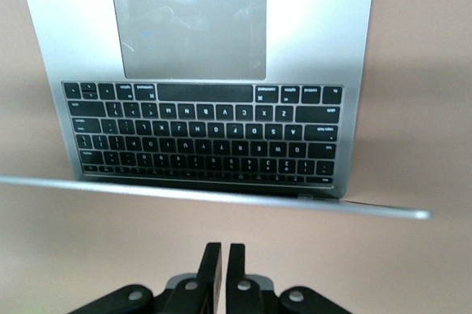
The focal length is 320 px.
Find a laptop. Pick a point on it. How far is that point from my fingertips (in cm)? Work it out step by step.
Where the fingertips would meet: pixel (226, 262), depth ≈ 16.4 cm
Laptop: pixel (215, 81), depth ≈ 29.5 cm
Forward = object depth − fingertip depth = 29.5 − 16.4 = 13.1 cm
Right of the fingertips ≈ -1.9 cm
Down from the fingertips ≈ -12.1 cm
Distance = √(forward² + right² + down²) = √(13.1² + (-1.9)² + (-12.1)²) = 17.9 cm
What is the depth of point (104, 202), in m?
0.376
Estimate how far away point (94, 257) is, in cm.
41.4
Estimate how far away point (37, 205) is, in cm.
39.1
